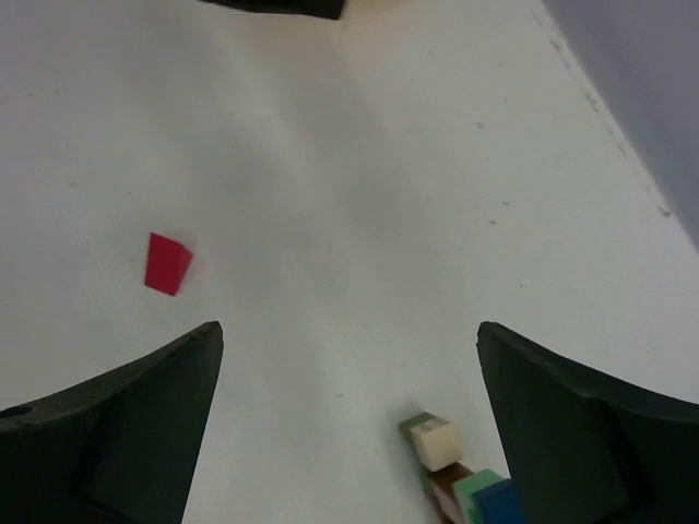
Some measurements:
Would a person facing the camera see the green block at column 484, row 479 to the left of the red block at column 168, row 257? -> yes
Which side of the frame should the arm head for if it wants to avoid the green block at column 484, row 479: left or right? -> left
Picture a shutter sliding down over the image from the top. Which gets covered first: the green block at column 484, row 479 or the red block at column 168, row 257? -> the red block
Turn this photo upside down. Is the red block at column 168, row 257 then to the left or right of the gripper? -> right
